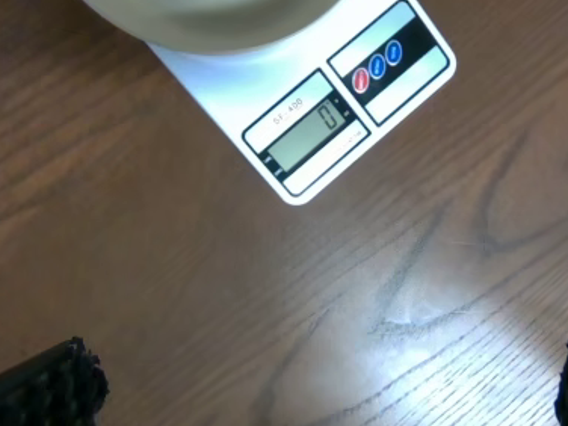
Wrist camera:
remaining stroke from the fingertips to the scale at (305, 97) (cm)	24.4
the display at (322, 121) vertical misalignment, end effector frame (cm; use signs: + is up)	-2.2
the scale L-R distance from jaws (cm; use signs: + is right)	-1.9
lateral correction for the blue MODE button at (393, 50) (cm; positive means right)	+3.8
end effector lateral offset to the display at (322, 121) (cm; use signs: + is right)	-0.9
